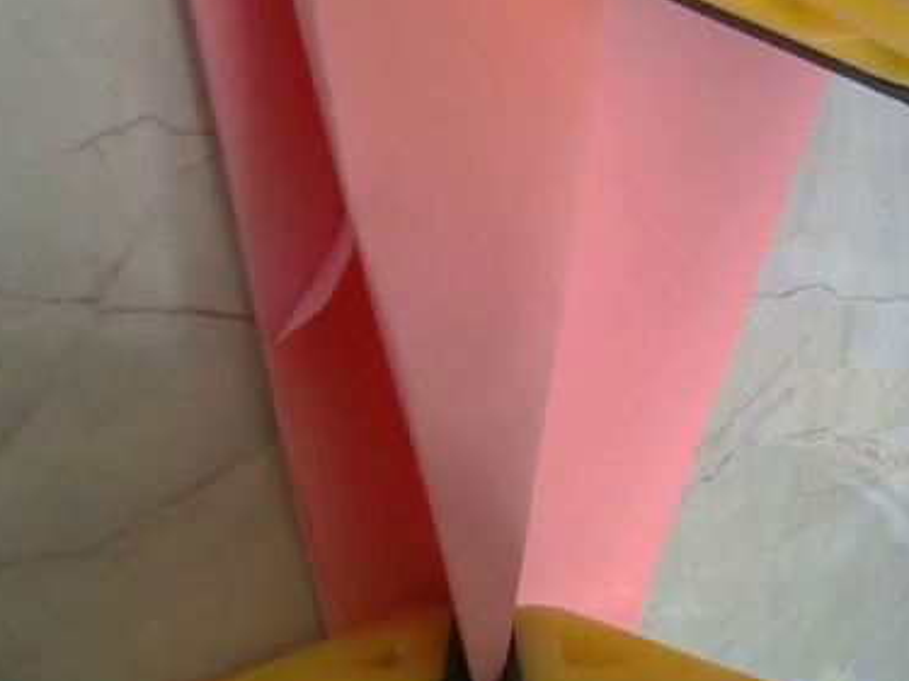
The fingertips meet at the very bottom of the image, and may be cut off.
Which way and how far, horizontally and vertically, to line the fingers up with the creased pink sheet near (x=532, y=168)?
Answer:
right: 0.2 inches, up: 1.7 inches
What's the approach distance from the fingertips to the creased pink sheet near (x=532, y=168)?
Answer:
0.7 inches
